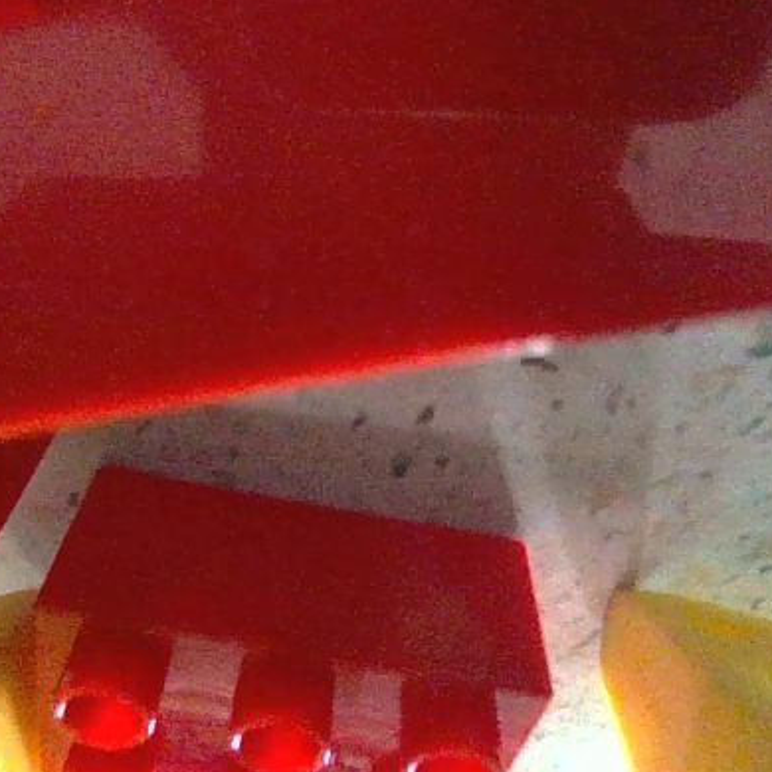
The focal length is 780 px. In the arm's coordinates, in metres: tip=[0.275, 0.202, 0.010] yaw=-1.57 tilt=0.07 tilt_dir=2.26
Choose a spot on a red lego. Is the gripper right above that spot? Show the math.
Red lego: at (246, 648)
Spot straight below the gripper: (337, 628)
Offset right in the image ≈ -0.007 m
Offset up in the image ≈ 0.017 m (measured in the arm's xy plane; from this camera angle, the point appears below the landing spot)
Image right, in the arm's axes = (cos(yaw), sin(yaw)) = (cos(-1.57), sin(-1.57)) = (0.001, -1.000)
Image up, in the arm's axes = (-sin(yaw), cos(yaw)) = (1.000, 0.001)
Move = offset right * image right + offset up * image up = -0.007 * (0.001, -1.000) + 0.017 * (1.000, 0.001) = (0.017, 0.007) m
Goal = tip + move = (0.275, 0.202) + (0.017, 0.007) = (0.292, 0.209) m
Length of the move = sqrt(0.017^2 + 0.007^2) = 0.018 m
Lined up (within 0.02 m)? 0.018 < 0.02, so yes
